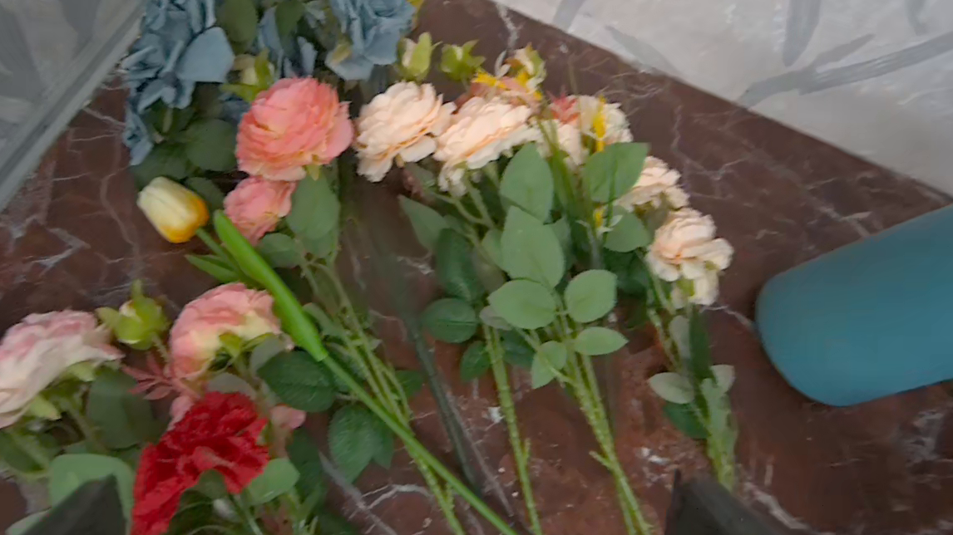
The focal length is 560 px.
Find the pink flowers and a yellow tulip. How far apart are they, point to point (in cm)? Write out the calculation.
Pink flowers: at (471, 131), depth ≈ 36.4 cm
Yellow tulip: at (175, 210), depth ≈ 36.6 cm
Difference across the image ≈ 19.9 cm
Depth difference = 36.6 - 36.4 = 0.2 cm
Total distance = sqrt(difference across the image^2 + depth difference^2) = sqrt(19.9^2 + 0.2^2) = 19.9 cm
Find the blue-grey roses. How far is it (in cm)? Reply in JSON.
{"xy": [188, 44], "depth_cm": 36.6}
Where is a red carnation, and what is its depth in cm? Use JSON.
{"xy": [204, 455], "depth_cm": 25.5}
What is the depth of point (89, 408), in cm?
32.5
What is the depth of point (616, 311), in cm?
43.9
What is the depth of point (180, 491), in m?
0.260
